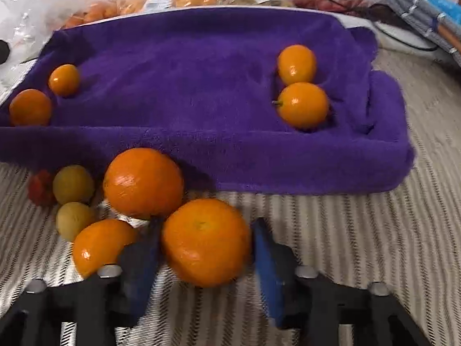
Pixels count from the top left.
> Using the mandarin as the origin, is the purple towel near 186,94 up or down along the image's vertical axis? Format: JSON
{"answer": "up"}
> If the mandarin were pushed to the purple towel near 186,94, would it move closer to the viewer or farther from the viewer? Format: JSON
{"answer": "farther"}
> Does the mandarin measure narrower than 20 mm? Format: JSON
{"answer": false}
